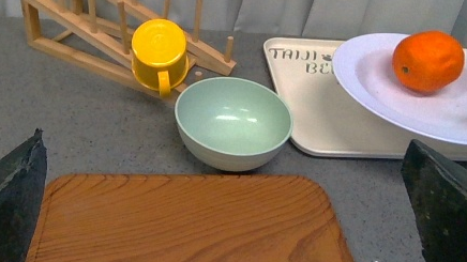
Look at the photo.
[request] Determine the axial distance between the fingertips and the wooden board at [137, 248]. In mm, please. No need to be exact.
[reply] ~182 mm.
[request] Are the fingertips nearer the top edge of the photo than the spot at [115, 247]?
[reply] Yes.
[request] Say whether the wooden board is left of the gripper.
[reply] Yes.
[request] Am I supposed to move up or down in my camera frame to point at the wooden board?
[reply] Down.
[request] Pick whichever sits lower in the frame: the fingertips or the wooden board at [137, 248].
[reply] The wooden board at [137, 248].
